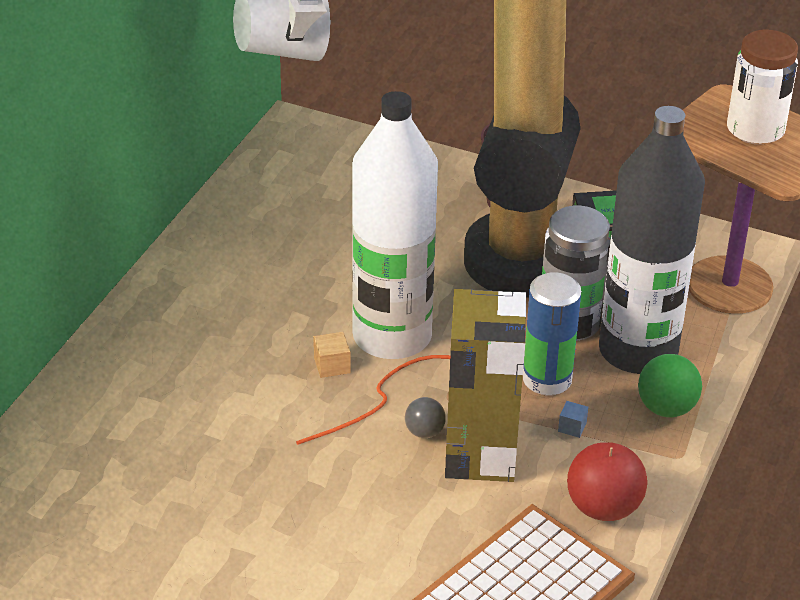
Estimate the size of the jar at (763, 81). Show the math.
Actual span ≈ 12.0 cm
Opposite edges: (753, 143), (772, 30)
Apparent span = √((772 - 753)² + (143 - 30)²) = 115 px
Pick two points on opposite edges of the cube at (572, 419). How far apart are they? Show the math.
Actual span ≈ 3.2 cm
Opposite edges: (568, 434), (577, 404)
Apparent span = √((577 - 568)² + (434 - 404)²) = 31 px
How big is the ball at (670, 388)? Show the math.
Actual span ≈ 6.6 cm
Opposite edges: (670, 354), (670, 417)
Apparent span = 417 - 354 = 63 px
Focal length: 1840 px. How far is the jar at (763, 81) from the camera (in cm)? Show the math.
Depth = focal length · actual span / apparent span = 1840 · 12.0 / 115 = 192.0 cm
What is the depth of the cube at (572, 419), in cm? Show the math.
Depth = focal length · actual span / apparent span = 1840 · 3.2 / 31 = 189.9 cm
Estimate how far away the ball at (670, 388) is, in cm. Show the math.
Depth = focal length · actual span / apparent span = 1840 · 6.6 / 63 = 192.8 cm
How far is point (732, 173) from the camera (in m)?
1.929
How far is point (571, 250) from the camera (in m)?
1.953
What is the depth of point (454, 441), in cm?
184.0
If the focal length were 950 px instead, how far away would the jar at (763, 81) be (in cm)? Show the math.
Depth = focal length · actual span / apparent span = 950 · 12.0 / 115 = 99.1 cm
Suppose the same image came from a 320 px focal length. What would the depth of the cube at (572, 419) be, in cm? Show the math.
Depth = focal length · actual span / apparent span = 320 · 3.2 / 31 = 33.0 cm
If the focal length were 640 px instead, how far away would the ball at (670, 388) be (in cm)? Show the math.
Depth = focal length · actual span / apparent span = 640 · 6.6 / 63 = 67.0 cm
